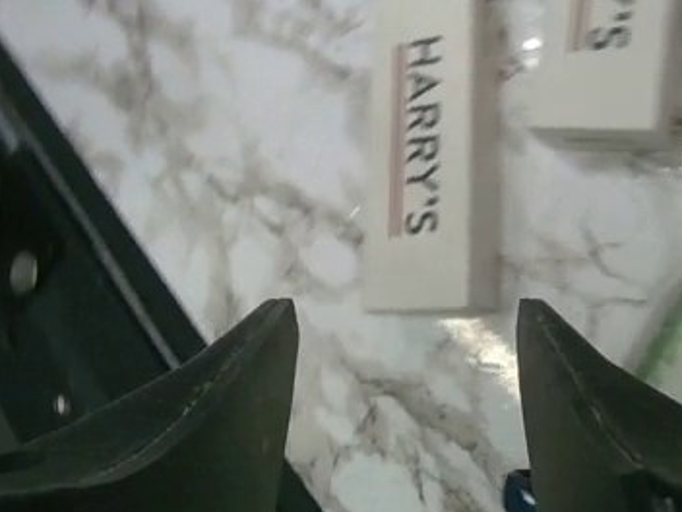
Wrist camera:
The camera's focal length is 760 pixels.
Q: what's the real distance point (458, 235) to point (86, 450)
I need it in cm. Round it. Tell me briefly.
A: The distance is about 27 centimetres.
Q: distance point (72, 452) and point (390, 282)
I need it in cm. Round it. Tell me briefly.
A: About 28 centimetres.
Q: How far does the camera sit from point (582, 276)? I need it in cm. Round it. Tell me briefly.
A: It's about 34 centimetres away.
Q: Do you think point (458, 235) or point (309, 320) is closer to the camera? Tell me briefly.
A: The nearer one is point (458, 235).
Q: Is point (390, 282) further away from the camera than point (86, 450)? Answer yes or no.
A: Yes
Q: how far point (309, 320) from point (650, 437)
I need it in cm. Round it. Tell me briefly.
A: The distance is about 35 centimetres.
